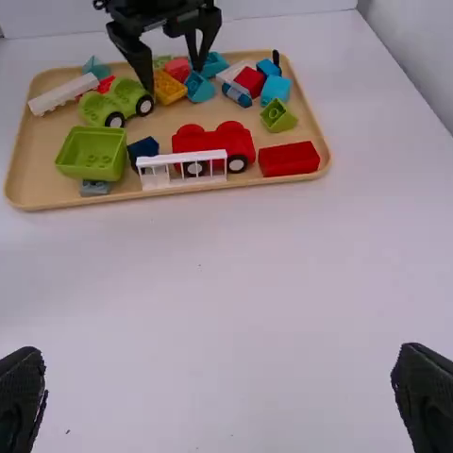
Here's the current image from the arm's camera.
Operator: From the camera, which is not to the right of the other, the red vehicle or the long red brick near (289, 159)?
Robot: the red vehicle
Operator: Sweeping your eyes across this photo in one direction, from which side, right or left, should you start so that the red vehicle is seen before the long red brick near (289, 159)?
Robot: left
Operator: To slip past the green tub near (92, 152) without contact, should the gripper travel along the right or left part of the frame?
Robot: right
